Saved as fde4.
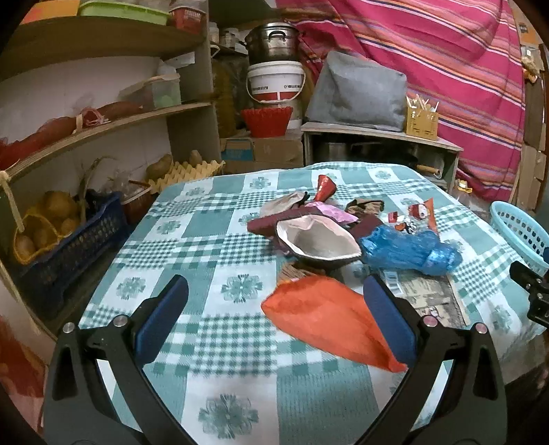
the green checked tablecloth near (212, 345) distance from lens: 177 millimetres
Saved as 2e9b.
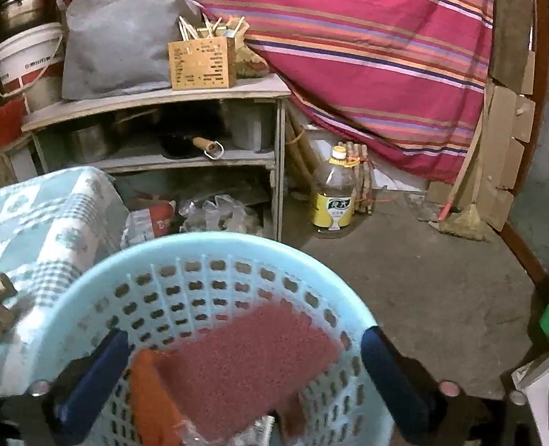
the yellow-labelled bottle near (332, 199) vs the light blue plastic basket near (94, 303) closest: the light blue plastic basket
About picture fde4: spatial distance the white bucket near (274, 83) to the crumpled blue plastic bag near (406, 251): 1007 millimetres
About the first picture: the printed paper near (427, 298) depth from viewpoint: 180 millimetres
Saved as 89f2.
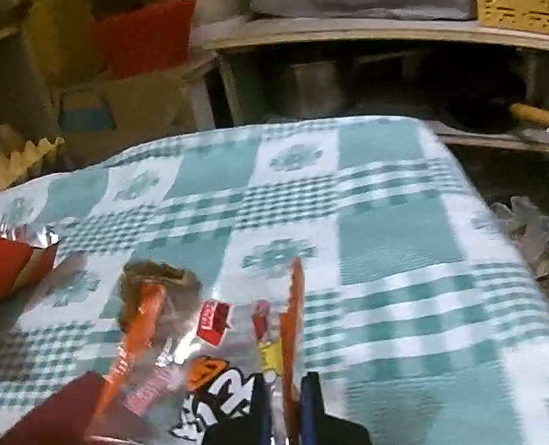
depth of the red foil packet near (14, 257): 284 millimetres
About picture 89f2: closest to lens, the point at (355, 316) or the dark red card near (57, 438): the dark red card near (57, 438)
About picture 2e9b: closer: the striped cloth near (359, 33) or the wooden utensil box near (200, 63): the wooden utensil box
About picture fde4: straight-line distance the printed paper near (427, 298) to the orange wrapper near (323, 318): 122 millimetres
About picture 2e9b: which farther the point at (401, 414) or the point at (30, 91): the point at (30, 91)
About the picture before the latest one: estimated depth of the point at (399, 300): 849 millimetres
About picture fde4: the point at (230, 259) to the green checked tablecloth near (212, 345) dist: 129 millimetres
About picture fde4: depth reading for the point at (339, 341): 162 millimetres
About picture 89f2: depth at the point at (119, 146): 825 millimetres
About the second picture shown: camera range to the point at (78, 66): 673 millimetres
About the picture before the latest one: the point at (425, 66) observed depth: 903 millimetres
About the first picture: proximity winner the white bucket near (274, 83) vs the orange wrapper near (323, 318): the orange wrapper
